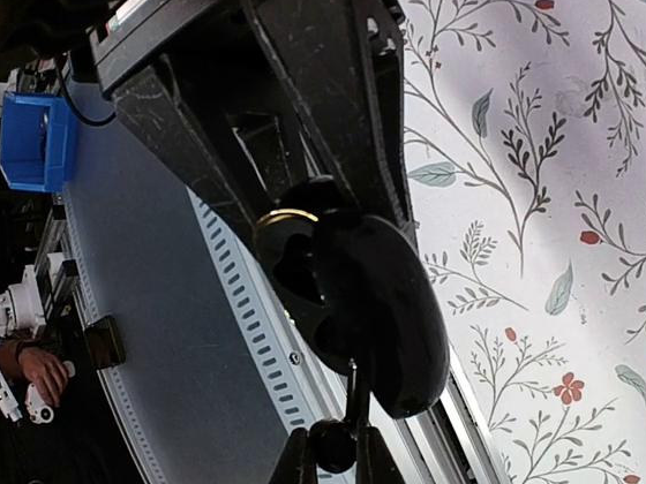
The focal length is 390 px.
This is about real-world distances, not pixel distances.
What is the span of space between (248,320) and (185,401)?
0.569ft

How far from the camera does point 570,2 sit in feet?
0.524

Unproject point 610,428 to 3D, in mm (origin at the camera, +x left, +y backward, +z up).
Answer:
(-164, -165, -107)

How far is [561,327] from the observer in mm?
184

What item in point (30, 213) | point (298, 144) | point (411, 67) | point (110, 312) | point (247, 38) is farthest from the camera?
point (30, 213)

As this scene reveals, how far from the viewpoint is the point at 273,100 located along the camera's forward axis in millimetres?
119

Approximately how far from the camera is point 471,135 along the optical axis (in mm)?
206

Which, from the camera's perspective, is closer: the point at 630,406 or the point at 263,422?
the point at 630,406

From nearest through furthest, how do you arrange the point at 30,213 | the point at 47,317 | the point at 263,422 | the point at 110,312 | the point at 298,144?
1. the point at 298,144
2. the point at 263,422
3. the point at 110,312
4. the point at 47,317
5. the point at 30,213

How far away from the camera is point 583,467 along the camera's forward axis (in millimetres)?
174

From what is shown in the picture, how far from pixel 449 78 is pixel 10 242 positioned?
301.0 centimetres

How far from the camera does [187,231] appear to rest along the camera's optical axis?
0.367 meters

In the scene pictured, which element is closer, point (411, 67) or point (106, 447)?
point (411, 67)

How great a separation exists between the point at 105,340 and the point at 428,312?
56.8 centimetres

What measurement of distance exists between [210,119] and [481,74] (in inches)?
6.82

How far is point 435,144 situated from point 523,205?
0.062m

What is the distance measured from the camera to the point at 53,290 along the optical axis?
0.633 metres

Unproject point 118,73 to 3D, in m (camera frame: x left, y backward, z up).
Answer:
(0.051, -0.082, 0.042)

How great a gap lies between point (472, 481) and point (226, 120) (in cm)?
26.4

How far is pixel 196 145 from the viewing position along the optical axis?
3.42 inches

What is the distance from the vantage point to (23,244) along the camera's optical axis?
7.805 feet

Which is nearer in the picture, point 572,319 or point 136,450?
point 572,319

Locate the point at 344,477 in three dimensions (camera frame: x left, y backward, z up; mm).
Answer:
(-4, -69, -47)
